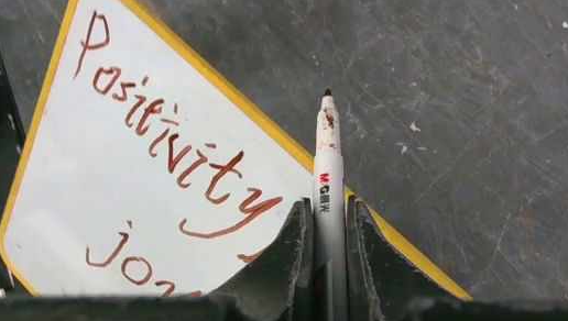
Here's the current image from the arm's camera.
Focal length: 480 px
Operator: Point <395, 18> — depth?
A: 10 centimeters B: 49 centimeters C: 22 centimeters
Robot: B
Operator: Camera distance of point <56, 4>?
A: 83 centimeters B: 131 centimeters C: 53 centimeters
Robot: C
Operator: which of point <68, 247> and point <364, 0> does the camera see from farther away
A: point <68, 247> B: point <364, 0>
Robot: B
